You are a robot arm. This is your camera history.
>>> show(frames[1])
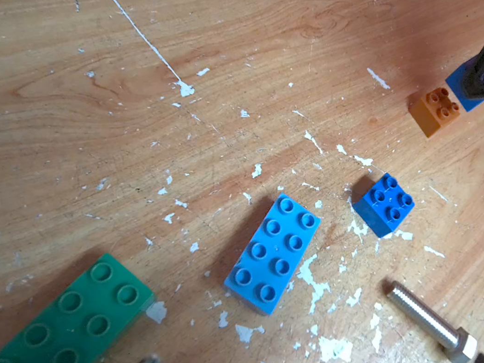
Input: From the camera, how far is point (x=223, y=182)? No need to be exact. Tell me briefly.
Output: About 22 cm from the camera.
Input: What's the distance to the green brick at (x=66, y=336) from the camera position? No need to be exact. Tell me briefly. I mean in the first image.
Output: It's about 16 cm away.
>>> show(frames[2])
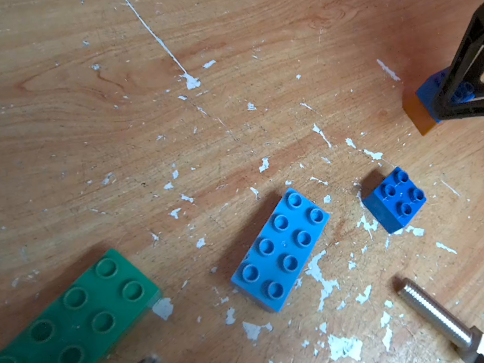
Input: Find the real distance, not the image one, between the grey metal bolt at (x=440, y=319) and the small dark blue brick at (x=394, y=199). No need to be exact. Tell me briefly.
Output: The distance is about 8 cm.
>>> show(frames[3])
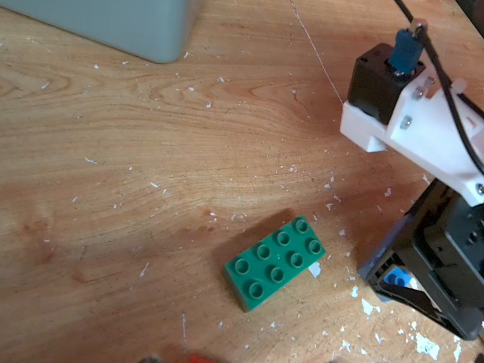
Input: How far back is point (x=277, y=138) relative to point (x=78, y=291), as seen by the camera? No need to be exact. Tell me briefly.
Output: 7 cm farther.
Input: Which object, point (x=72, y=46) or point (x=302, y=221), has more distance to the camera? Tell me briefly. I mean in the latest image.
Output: Point (x=72, y=46) is the more distant one.
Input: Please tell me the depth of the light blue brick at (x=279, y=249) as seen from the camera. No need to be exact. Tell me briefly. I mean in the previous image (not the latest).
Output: It's 18 cm away.
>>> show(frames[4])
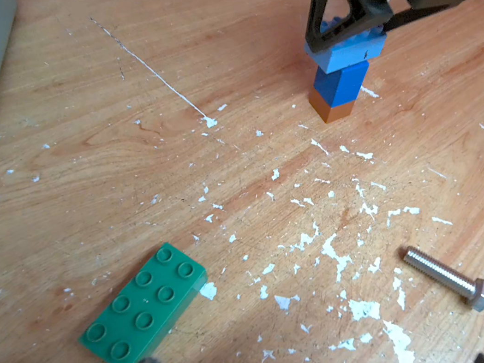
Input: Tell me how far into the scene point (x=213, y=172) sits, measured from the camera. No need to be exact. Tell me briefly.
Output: Estimated at 26 cm.
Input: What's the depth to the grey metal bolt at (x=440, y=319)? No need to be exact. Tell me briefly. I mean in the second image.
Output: About 18 cm.
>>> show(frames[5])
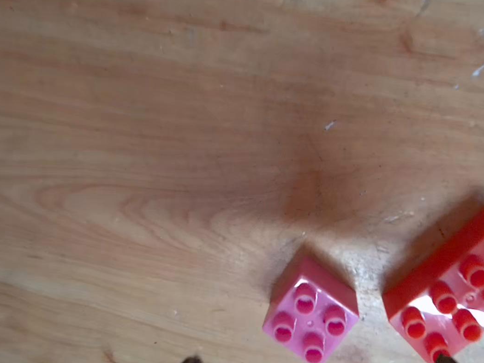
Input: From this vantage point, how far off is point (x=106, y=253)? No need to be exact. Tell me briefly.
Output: I'd estimate 17 cm.
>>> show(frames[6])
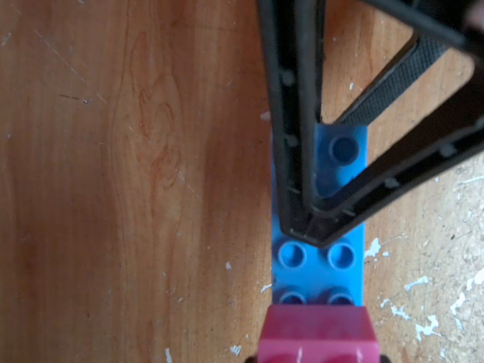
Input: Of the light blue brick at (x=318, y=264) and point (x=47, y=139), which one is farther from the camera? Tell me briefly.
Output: Point (x=47, y=139) is further away.
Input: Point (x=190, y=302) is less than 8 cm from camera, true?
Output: No
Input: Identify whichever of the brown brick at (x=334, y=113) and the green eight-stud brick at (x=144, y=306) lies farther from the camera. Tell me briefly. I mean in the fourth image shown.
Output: I think the brown brick.
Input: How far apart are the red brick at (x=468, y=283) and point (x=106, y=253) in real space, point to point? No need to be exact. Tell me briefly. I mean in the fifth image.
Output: Roughly 17 cm.
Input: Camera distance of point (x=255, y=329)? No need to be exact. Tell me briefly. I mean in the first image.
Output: 18 cm or so.
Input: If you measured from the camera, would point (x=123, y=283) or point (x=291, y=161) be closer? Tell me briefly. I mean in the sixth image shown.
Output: Going with point (x=291, y=161).
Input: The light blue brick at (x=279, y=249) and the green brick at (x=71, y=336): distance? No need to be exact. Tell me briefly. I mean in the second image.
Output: Straight line: 10 cm.
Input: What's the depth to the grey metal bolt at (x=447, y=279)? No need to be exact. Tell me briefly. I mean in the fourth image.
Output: It's roughly 20 cm from the lens.
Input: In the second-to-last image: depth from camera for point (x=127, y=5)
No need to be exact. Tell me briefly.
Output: It's roughly 15 cm from the lens.
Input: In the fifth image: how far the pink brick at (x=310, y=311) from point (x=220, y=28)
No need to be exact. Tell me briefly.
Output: Approximately 12 cm.
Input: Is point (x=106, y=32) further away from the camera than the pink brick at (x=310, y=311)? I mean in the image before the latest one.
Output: Yes
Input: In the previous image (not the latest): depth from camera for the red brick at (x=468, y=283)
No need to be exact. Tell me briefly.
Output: It's about 11 cm away.
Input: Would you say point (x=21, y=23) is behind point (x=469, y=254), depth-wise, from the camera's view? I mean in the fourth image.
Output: Yes
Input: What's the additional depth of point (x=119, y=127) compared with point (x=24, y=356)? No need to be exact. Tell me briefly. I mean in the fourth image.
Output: Looks like 9 cm.
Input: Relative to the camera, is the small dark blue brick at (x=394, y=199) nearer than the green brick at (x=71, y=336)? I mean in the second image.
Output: No
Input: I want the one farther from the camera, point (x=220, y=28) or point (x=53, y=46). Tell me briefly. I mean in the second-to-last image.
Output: Point (x=53, y=46) is farther.
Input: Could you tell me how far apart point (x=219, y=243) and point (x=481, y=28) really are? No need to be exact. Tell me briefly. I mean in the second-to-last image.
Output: That's roughly 14 cm.
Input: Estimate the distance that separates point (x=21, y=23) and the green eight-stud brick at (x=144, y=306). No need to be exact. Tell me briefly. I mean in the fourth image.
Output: Close to 30 cm.
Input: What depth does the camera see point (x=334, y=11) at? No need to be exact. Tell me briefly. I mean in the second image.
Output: It's about 29 cm away.
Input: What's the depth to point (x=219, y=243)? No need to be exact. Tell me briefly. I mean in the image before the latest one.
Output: Approximately 16 cm.
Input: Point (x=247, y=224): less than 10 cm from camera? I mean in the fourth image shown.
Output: No
